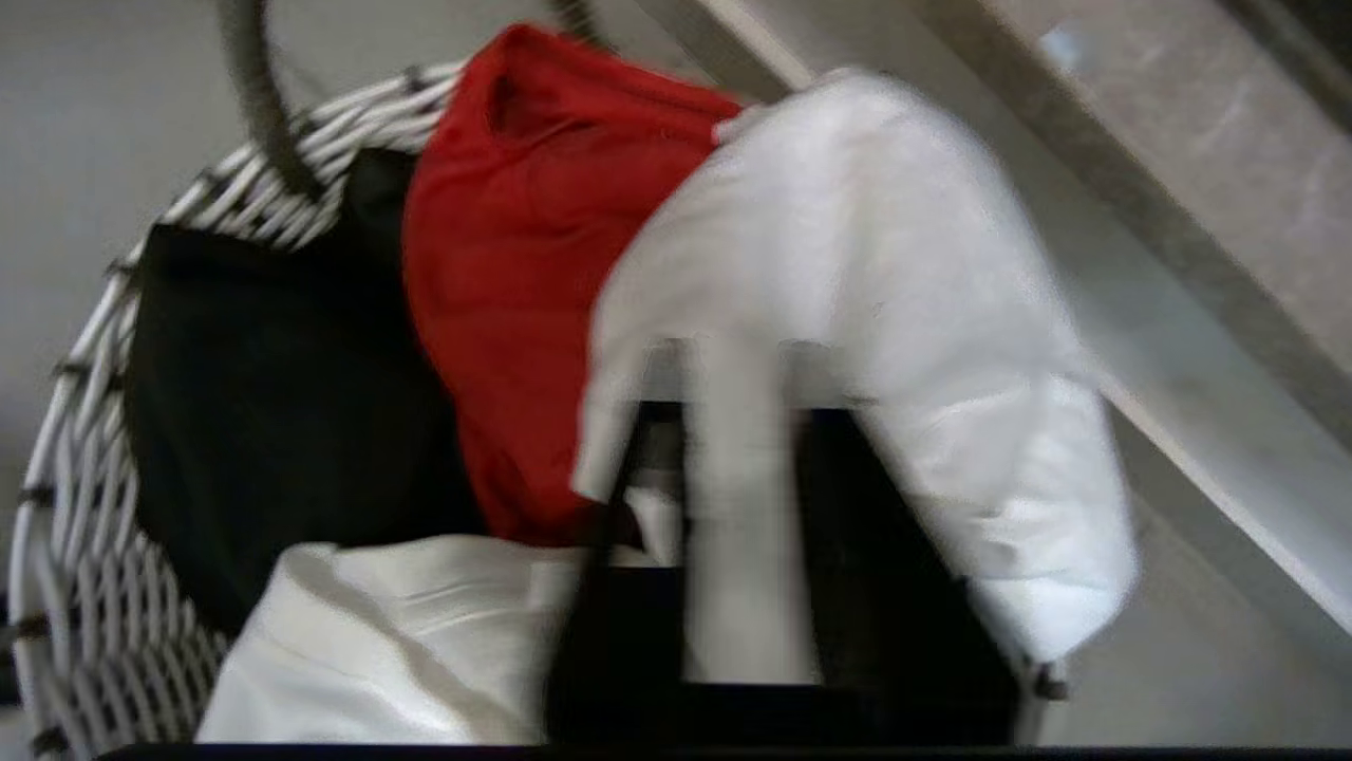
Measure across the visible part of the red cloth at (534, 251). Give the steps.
Real size ≈ 14.7 cm
Endpoints: (461, 446), (609, 56)
Size in the image = sqrt((609 - 461)^2 + (446 - 56)^2) = 417 px
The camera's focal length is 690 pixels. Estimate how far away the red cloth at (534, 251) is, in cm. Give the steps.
Depth = focal length * real size / size in the image = 690 * 14.7 / 417 = 24.3 cm
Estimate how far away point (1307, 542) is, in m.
0.512
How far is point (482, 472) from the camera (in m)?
0.238
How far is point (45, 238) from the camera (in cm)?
53.5
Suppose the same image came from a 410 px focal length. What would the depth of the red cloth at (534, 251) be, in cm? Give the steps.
Depth = focal length * real size / size in the image = 410 * 14.7 / 417 = 14.5 cm
